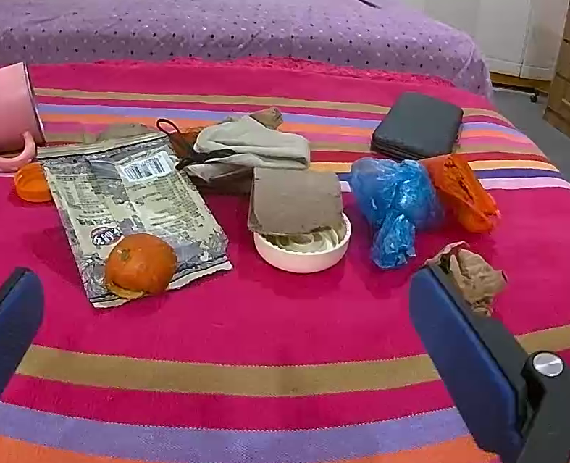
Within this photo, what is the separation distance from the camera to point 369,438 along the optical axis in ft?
0.626

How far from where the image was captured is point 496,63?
254.1cm

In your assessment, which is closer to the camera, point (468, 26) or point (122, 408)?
point (122, 408)

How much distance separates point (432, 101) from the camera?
0.504 meters

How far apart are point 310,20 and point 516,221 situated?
94.6 cm

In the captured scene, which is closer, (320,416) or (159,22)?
(320,416)

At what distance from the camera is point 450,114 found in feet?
1.583

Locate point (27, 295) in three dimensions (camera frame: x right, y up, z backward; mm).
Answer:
(-62, -18, -97)

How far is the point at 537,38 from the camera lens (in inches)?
96.52

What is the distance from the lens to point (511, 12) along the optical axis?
2349 millimetres

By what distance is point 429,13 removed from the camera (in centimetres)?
232.9

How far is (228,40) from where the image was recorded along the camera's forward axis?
102.8 centimetres

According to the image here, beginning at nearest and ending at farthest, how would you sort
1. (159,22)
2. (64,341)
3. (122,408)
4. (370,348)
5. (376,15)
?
(122,408)
(64,341)
(370,348)
(159,22)
(376,15)

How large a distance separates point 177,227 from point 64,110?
0.242 m

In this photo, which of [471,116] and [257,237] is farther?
[471,116]

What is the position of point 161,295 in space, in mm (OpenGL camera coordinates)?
(-68, -38, -245)

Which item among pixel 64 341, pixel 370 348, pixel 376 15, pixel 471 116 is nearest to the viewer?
pixel 64 341

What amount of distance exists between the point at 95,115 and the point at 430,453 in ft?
1.360

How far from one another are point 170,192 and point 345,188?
14.6cm

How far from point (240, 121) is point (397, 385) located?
0.232 m

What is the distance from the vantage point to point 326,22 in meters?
1.100

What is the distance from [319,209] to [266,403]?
12.1 centimetres

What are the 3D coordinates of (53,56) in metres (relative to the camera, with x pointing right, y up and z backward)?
(-0.600, 0.440, -0.986)
